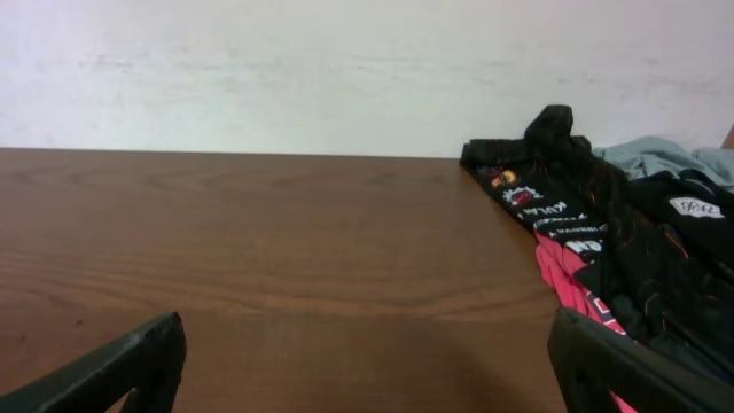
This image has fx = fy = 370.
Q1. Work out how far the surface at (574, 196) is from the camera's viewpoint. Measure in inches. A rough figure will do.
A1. Approximately 18 inches.

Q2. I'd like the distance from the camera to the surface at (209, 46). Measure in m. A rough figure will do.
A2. Approximately 0.54 metres.

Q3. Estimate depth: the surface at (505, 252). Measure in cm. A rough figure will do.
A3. Approximately 40 centimetres.

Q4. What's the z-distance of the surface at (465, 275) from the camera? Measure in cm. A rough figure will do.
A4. Approximately 37 centimetres.

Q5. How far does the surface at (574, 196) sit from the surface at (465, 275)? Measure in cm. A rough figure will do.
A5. Approximately 20 centimetres.

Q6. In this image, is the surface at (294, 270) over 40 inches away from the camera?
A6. No.

